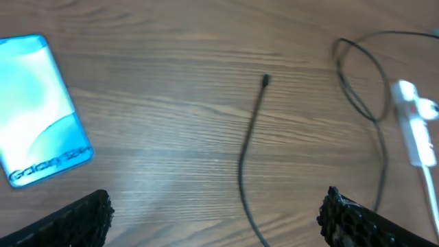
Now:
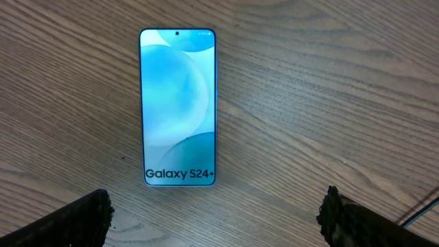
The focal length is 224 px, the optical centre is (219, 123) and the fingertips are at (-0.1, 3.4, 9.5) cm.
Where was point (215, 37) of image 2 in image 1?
[45, 39]
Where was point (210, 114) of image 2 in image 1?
[63, 100]
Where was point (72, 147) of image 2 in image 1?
out of view
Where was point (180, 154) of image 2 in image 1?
[46, 143]
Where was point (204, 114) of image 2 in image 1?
[57, 102]
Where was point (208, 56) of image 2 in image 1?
[43, 55]
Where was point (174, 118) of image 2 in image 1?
[27, 113]
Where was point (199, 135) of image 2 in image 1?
[61, 119]
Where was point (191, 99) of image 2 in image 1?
[39, 92]
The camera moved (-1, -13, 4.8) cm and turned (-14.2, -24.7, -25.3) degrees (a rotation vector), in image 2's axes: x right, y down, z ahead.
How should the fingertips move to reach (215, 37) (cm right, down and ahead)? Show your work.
Match in image 1: (45, 39)
Lens distortion: small
Corrected for the turn = (45, 39) rotated by (14.2, 24.7, 25.3) degrees = (209, -56)
Shift in y = -56 − 37 = -93 px
Pixels from centre = -56 − 123 = -179 px
Depth = (focal length × move down − pixels from centre × move ahead) ÷ shift = (224 × (-13) − (-179) × 4.8) ÷ (-93) = (-2912 − (-859.2)) ÷ (-93) = -2052.8 ÷ (-93) = 22.1 cm
Right of the camera ≈ -0.5 cm
Down from the camera ≈ -8.6 cm
From the fingertips = (right, down, depth) − fingertips = (-0.5, -8.6, 22.1) − (-0.1, 3.4, 9.5) = (-0.4, -12.0, 12.6) cm
Between the fingers? no
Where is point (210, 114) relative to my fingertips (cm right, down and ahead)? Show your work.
Match in image 1: (63, 100)
Lens distortion: small
Corrected for the turn = (63, 100) rotated by (14.2, 24.7, 25.3) degrees = (203, 10)
Shift in y = 10 − 114 = -104 px
Pixels from centre = 10 − 123 = -113 px
Depth = (focal length × move down − pixels from centre × move ahead) ÷ shift = (224 × (-13) − (-113) × 4.8) ÷ (-104) = (-2912 − (-542.4)) ÷ (-104) = -2369.6 ÷ (-104) = 22.8 cm
Right of the camera = (x − centre x) × depth ÷ focal length = (210 − 219) × 22.8 ÷ 224 = -0.9 cm
Down from the camera = (y − centre y) × depth ÷ focal length = (114 − 123) × 22.8 ÷ 224 = -0.9 cm
From the fingertips = (right, down, depth) − fingertips = (-0.9, -0.9, 22.8) − (-0.1, 3.4, 9.5) = (-0.8, -4.3, 13.3) cm
Between the fingers? no
